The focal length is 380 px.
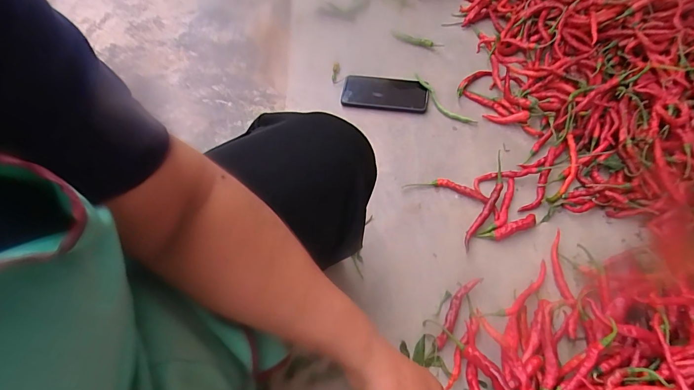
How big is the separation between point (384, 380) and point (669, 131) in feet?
1.99

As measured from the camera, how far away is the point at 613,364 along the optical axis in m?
0.43

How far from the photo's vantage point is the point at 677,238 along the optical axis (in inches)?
20.48

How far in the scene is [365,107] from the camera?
70.0cm

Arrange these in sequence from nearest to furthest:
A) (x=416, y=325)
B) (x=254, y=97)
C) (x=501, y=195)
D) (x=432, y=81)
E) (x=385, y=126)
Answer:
1. (x=416, y=325)
2. (x=501, y=195)
3. (x=385, y=126)
4. (x=432, y=81)
5. (x=254, y=97)

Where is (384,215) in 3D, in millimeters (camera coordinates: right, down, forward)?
(58, 32, 596)

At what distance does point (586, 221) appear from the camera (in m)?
0.58

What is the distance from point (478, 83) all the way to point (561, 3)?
260 millimetres

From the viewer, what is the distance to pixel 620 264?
0.54 m

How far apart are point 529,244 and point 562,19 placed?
44.8 cm

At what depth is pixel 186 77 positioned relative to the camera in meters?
1.20

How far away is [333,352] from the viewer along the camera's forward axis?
0.31 metres

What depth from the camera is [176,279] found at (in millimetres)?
286

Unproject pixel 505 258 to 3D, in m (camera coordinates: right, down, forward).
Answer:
(0.228, 0.091, 0.550)

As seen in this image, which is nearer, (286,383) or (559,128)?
(286,383)

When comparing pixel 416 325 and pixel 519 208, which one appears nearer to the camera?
pixel 416 325

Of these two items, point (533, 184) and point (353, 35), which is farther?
point (353, 35)

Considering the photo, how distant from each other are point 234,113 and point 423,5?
1.954ft

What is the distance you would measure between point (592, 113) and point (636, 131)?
6.9cm

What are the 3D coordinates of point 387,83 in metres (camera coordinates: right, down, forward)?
(0.075, -0.209, 0.713)

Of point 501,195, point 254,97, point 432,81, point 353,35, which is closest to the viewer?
point 501,195

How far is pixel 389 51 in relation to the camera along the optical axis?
85.7cm

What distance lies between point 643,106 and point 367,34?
583 millimetres
